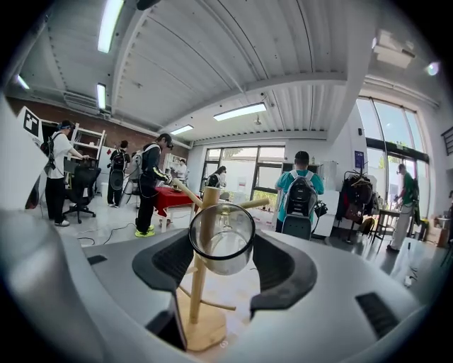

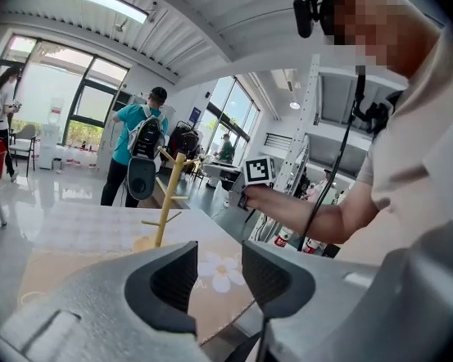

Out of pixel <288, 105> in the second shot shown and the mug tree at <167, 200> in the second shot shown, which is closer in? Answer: The mug tree at <167, 200> in the second shot shown
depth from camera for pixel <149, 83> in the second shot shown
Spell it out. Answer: Seven feet
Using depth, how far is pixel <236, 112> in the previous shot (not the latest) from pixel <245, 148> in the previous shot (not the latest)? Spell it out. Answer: Seven feet
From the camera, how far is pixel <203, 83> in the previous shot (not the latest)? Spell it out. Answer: Five feet
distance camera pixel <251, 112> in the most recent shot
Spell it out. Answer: Nineteen feet
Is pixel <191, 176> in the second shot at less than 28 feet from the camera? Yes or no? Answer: Yes
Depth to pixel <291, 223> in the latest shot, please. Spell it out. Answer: One foot
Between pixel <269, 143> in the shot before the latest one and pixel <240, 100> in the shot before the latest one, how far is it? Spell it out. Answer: Six feet
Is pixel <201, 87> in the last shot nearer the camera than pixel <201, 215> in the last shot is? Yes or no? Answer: No
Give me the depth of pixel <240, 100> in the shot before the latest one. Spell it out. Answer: Seven feet
